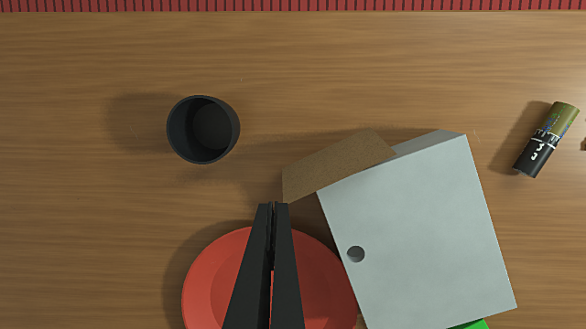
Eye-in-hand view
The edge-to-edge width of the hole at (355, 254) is 1.6 cm.
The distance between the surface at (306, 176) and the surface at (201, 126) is 11.7 cm.
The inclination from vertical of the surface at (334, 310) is 62°.
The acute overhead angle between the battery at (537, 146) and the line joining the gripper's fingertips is 62°.
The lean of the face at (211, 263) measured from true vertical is 59°.
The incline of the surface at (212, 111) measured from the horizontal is 0°.
